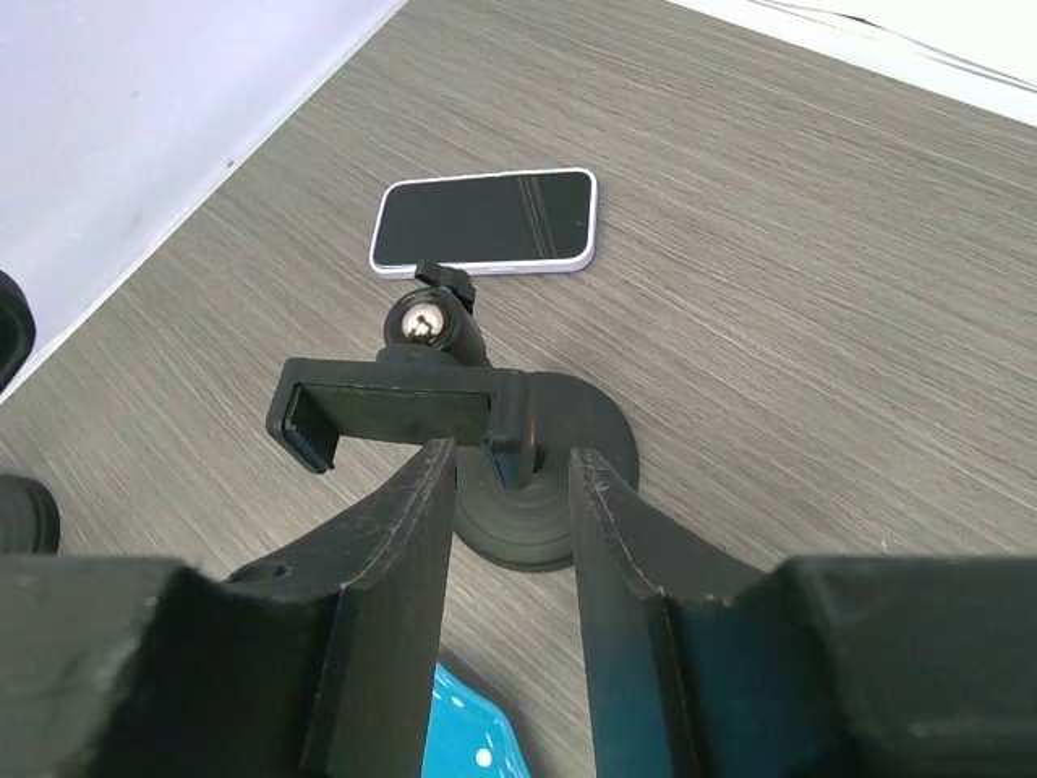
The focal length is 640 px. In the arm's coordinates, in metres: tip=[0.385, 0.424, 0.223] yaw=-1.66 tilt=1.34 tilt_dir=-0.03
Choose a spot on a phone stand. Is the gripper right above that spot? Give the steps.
Phone stand: at (430, 388)
Going straight down, the gripper lands at: (602, 593)
Offset right in the picture ≈ -0.026 m
Offset up in the picture ≈ 0.028 m
Picture right, in the arm's axes = (cos(yaw), sin(yaw)) = (cos(-1.66), sin(-1.66)) = (-0.089, -0.996)
Picture up, in the arm's axes = (-sin(yaw), cos(yaw)) = (0.996, -0.089)
Move = offset right × picture right + offset up × picture up = -0.026 × (-0.089, -0.996) + 0.028 × (0.996, -0.089) = (0.030, 0.023) m
Target = tip + move = (0.385, 0.424) + (0.030, 0.023) = (0.415, 0.447) m
Distance to move = √(0.030² + 0.023²) = 0.038 m
Lined up (within 0.02 m)? 0.038 ≥ 0.02, so no
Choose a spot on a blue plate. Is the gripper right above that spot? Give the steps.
Blue plate: at (473, 744)
Going straight down, the gripper lands at: (602, 593)
Offset right in the picture ≈ -0.064 m
Offset up in the picture ≈ -0.069 m
Picture right, in the arm's axes = (cos(yaw), sin(yaw)) = (cos(-1.66), sin(-1.66)) = (-0.089, -0.996)
Picture up, in the arm's axes = (-sin(yaw), cos(yaw)) = (0.996, -0.089)
Move = offset right × picture right + offset up × picture up = -0.064 × (-0.089, -0.996) + (-0.069) × (0.996, -0.089) = (-0.063, 0.070) m
Target = tip + move = (0.385, 0.424) + (-0.063, 0.070) = (0.322, 0.494) m
Distance to move = √((-0.063)² + 0.070²) = 0.094 m
Lined up (within 0.02 m)? 0.094 ≥ 0.02, so no
